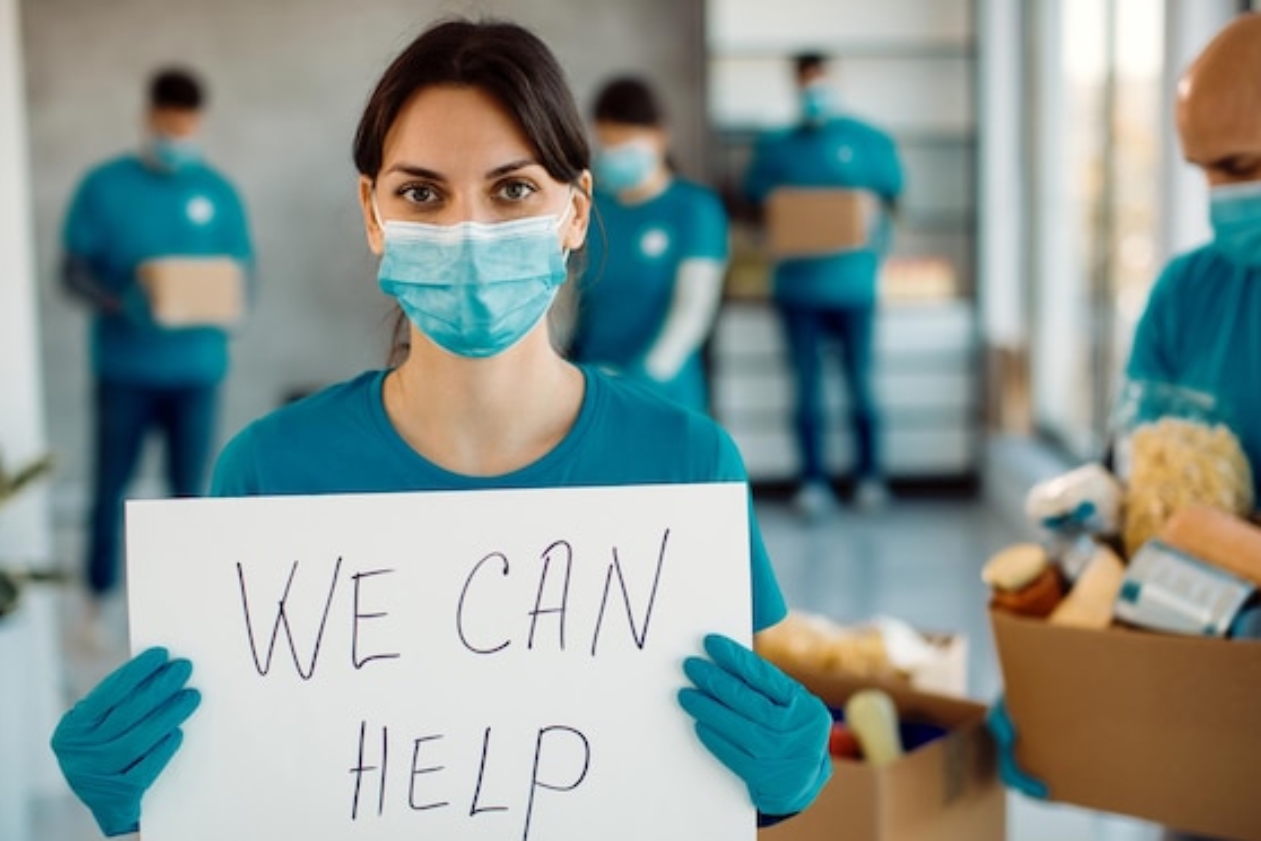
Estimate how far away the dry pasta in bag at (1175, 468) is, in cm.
207.4
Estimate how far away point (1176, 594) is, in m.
1.907
